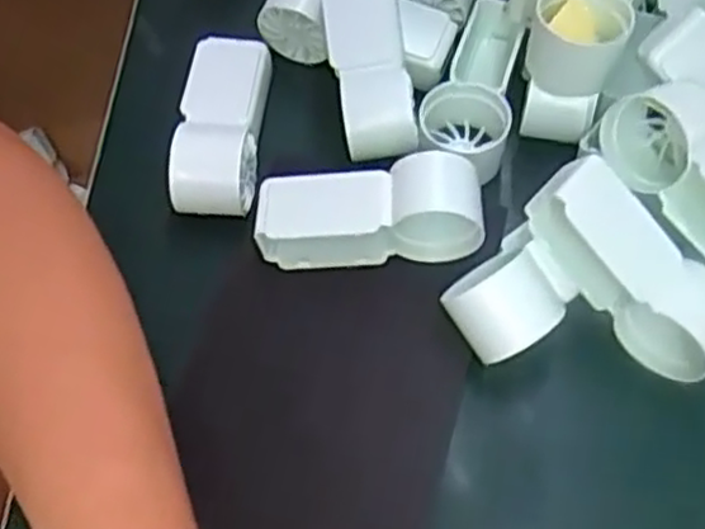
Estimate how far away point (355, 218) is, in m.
0.35
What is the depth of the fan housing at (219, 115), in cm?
40.2
